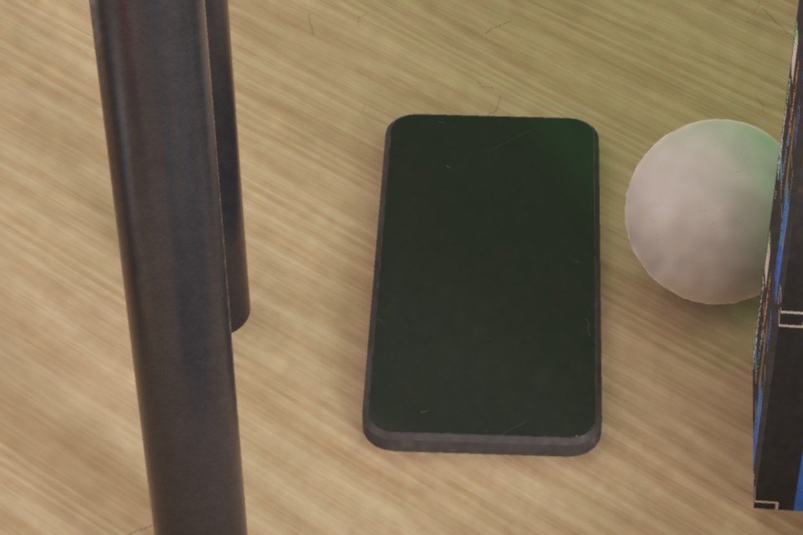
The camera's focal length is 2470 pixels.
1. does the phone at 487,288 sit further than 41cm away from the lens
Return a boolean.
true
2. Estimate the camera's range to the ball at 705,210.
73.0cm
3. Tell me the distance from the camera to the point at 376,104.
84.0cm
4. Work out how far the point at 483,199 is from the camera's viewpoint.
79.3cm
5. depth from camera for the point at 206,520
63.5cm
